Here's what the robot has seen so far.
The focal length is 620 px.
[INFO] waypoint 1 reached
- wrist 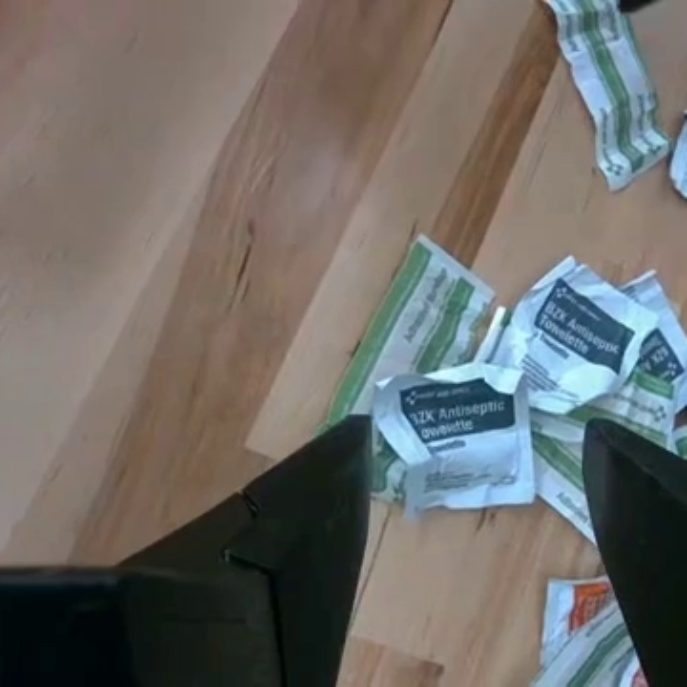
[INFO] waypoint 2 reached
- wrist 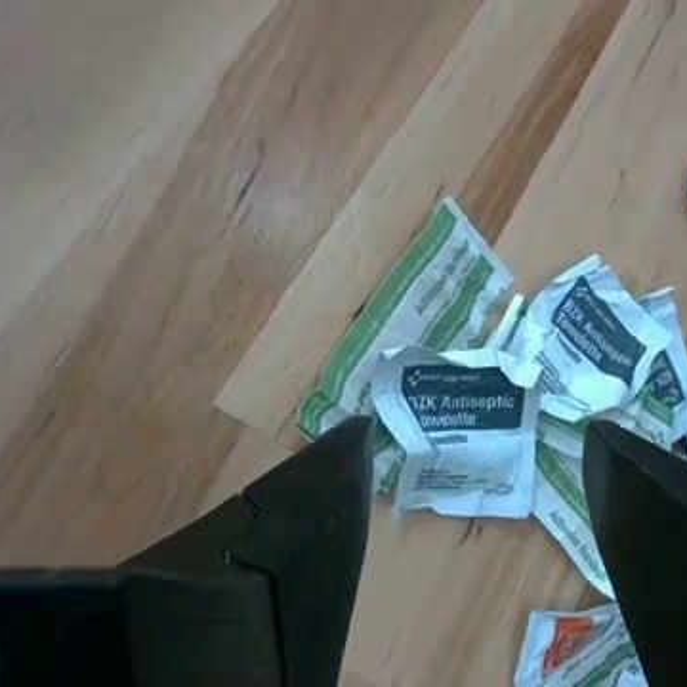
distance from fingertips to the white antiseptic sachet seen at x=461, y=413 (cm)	6.1
